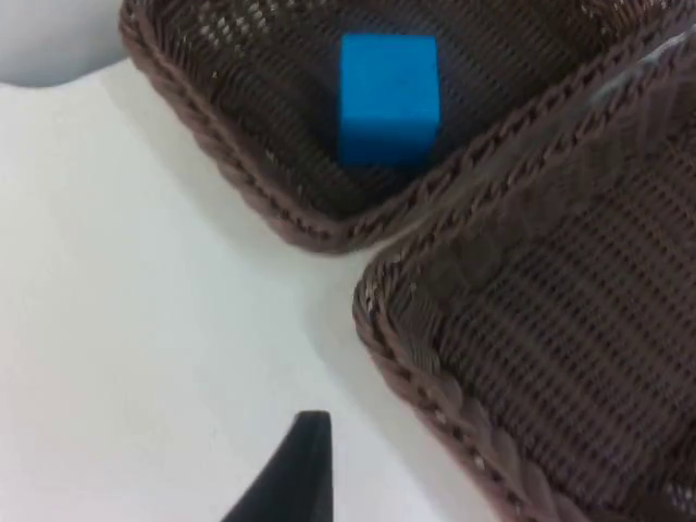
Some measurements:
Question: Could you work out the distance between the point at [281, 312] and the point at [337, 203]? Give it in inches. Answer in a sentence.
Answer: Measured point to point, the point at [281, 312] and the point at [337, 203] are 3 inches apart.

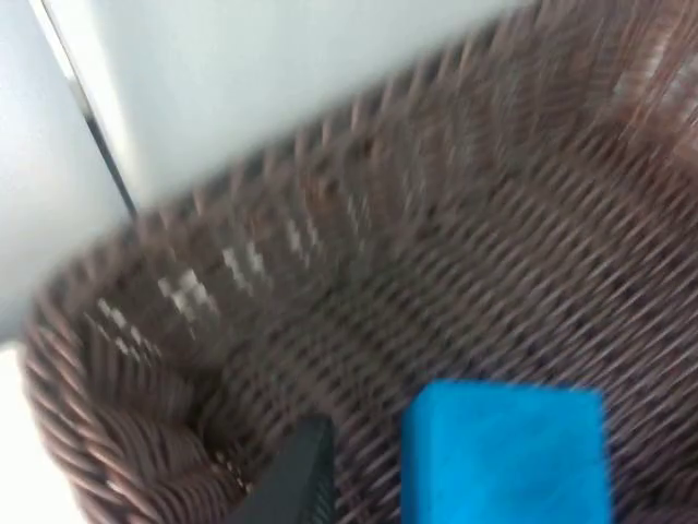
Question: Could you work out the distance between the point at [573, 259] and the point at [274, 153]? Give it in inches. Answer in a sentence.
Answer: Measured point to point, the point at [573, 259] and the point at [274, 153] are 5 inches apart.

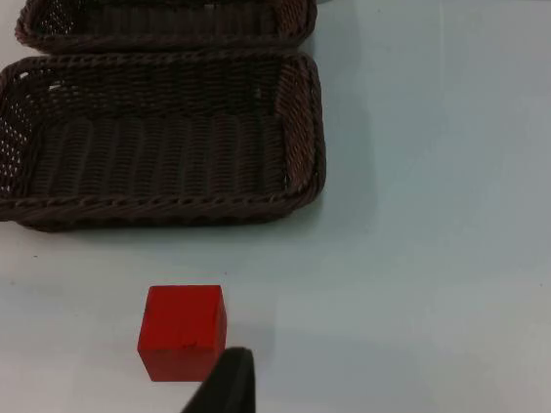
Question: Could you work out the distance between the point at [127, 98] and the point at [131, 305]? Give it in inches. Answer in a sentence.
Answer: Measured point to point, the point at [127, 98] and the point at [131, 305] are 8 inches apart.

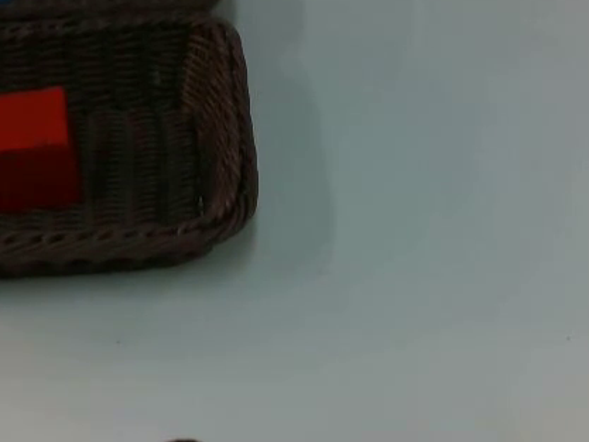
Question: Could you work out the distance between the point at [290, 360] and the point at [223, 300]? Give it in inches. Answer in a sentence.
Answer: Measured point to point, the point at [290, 360] and the point at [223, 300] are 2 inches apart.

